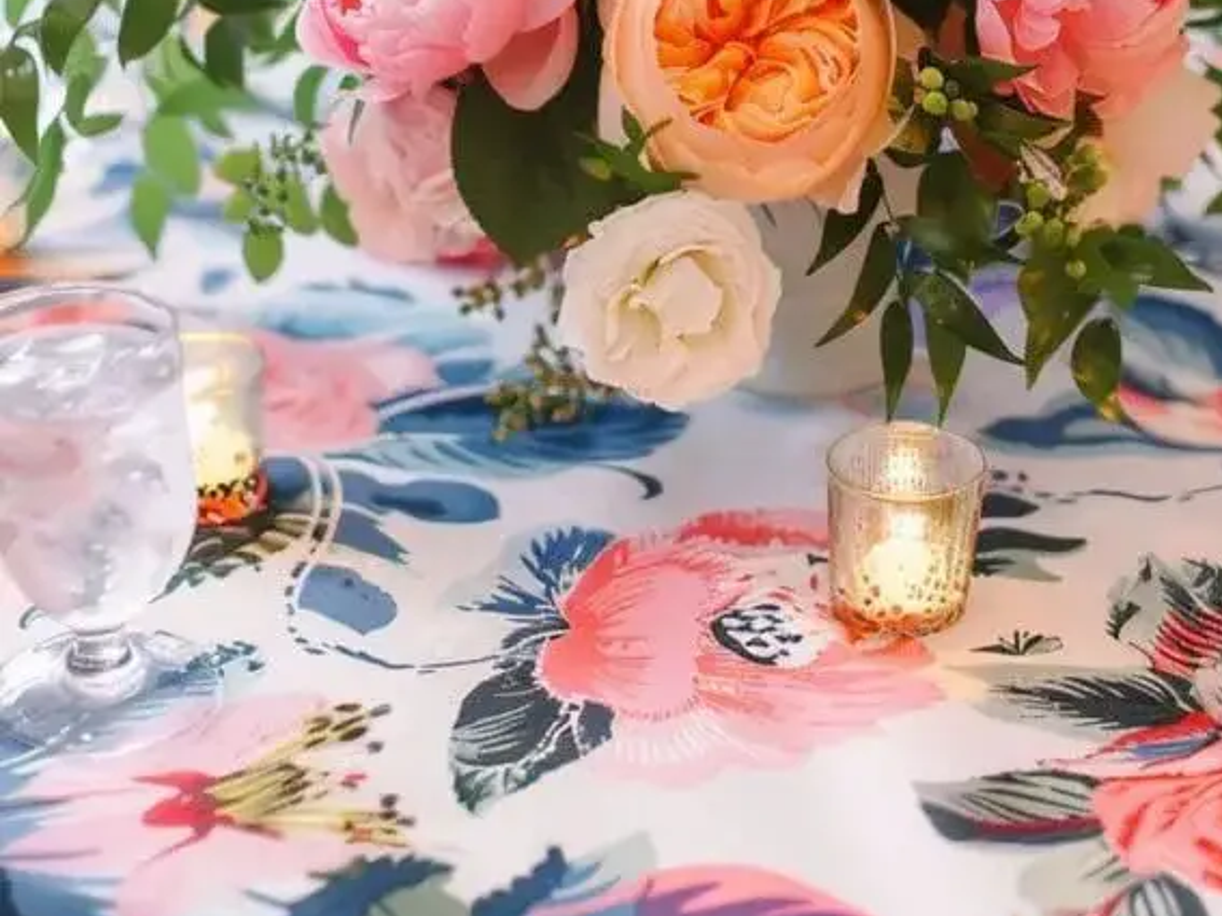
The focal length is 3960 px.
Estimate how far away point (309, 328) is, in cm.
146.5
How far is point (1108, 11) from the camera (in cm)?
121.6
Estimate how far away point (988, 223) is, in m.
1.25
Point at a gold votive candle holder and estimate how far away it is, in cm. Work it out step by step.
Location: (901, 524)
Edge pixels: (895, 634), (910, 421)
Apparent size = √((910 − 895)² + (634 − 421)²) = 214 px
True size ≈ 6.7 cm
Depth = focal length × true size ÷ apparent size = 3960 × 6.7 ÷ 214 = 124.0 cm
